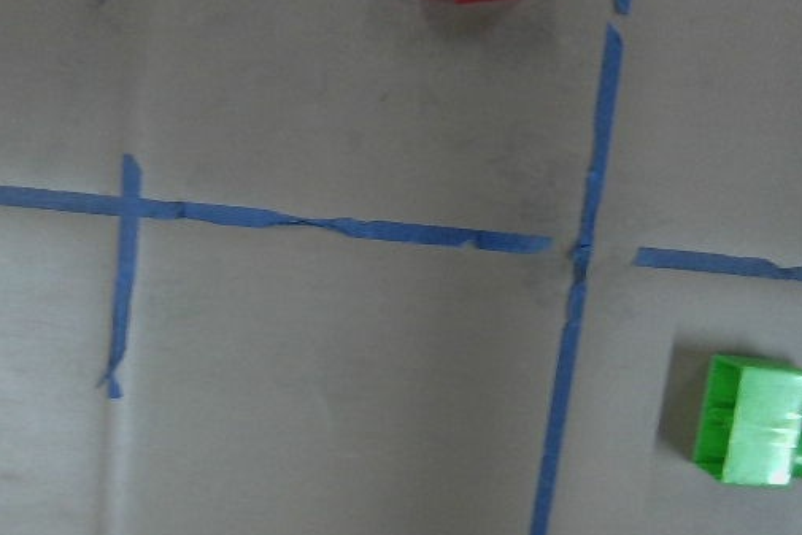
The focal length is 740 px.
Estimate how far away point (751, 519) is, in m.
0.42
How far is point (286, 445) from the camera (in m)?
0.41
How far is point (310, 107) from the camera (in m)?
0.38
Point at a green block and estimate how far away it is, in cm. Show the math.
Position in the image: (756, 442)
Edges: (753, 485), (776, 363)
Size in the image = √((776 - 753)² + (485 - 363)²) = 124 px
Physical size ≈ 6.4 cm
Distance = focal length × physical size / size in the image = 740 × 6.4 / 124 = 38.2 cm
